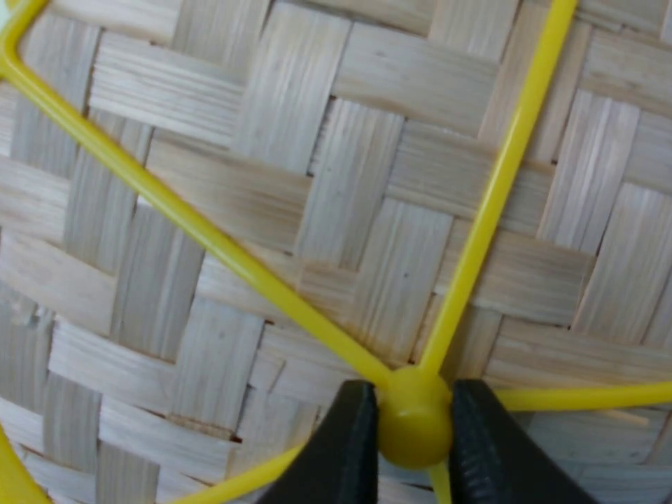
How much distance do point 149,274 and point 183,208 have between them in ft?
0.056

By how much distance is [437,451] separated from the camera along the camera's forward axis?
0.404 feet

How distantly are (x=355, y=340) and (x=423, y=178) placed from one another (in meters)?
0.038

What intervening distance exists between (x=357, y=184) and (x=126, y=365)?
6.8 cm

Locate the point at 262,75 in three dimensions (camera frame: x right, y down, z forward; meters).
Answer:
(-0.015, -0.036, 0.131)

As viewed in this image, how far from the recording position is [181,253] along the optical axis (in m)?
0.141

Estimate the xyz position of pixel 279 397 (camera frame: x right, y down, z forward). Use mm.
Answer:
(-12, 33, 142)

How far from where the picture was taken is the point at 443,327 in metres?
0.132

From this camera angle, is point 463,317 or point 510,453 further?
point 463,317

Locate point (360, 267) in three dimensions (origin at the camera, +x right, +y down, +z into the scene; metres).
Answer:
(0.005, 0.003, 0.135)

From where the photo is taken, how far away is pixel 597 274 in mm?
130

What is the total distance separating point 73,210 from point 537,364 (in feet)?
0.350

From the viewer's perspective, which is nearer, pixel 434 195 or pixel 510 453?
pixel 510 453

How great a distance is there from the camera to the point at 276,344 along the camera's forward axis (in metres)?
0.141

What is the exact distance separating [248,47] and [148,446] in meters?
0.093

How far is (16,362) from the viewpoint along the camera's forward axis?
6.13 inches

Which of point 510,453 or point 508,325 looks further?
point 508,325

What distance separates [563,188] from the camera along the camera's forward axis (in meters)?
0.128

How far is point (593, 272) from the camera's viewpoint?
0.130 m

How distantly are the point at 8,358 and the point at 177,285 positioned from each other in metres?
0.047

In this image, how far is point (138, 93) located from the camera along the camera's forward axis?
13.8 centimetres
